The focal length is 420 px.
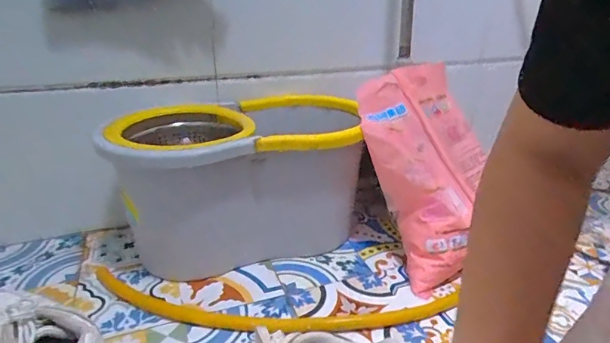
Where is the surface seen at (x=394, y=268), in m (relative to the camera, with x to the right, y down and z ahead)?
(0.147, 0.159, 0.694)

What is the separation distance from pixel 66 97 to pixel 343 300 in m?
0.547

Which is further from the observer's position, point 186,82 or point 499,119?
point 499,119

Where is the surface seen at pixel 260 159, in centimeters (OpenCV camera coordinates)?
(-6.3, -1.7, 60.5)

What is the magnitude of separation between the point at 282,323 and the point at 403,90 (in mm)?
414

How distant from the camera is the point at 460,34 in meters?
0.882

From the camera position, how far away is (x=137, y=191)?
589mm

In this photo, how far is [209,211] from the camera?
627mm

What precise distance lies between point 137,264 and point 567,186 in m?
0.625

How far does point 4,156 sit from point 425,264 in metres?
0.739

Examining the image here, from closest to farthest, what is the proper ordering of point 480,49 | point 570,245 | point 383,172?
point 570,245
point 383,172
point 480,49

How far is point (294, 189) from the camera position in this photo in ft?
2.213

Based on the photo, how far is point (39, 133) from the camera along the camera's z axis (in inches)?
28.36

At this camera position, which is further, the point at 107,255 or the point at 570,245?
the point at 107,255

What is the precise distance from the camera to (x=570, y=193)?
0.320 metres

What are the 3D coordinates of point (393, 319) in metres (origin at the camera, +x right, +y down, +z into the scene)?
(0.121, 0.202, 0.576)

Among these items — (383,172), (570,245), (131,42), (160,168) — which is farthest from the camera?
(131,42)

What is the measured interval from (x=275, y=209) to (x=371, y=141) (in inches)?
7.35

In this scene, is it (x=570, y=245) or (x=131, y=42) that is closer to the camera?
(x=570, y=245)

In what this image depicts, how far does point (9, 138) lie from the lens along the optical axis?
0.719 m

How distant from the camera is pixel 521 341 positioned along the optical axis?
0.311 meters

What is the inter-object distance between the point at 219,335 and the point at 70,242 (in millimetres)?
370

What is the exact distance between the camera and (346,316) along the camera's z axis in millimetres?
586
